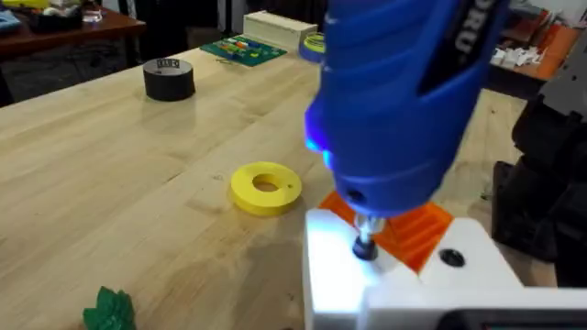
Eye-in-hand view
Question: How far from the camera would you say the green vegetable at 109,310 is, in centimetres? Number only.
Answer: 25.8

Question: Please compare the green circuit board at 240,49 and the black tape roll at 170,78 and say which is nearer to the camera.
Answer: black tape roll

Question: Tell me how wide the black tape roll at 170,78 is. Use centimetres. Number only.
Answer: 8.2

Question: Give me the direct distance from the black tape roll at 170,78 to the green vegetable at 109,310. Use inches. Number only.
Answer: 16.3

